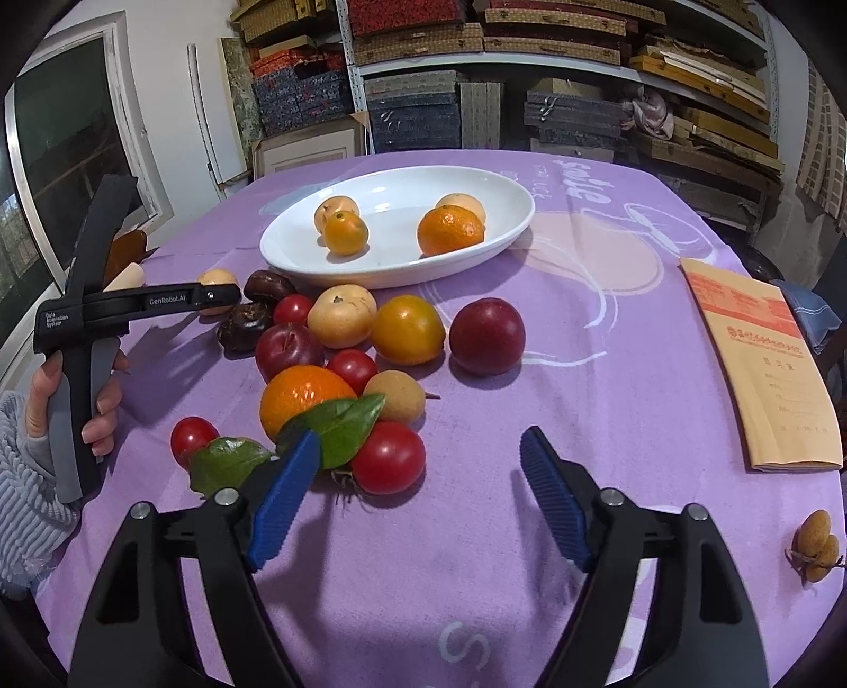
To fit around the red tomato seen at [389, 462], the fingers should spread 25 millimeters.
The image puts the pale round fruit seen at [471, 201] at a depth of 261 millimeters.
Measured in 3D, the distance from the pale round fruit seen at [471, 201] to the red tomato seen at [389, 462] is 230 millimeters.
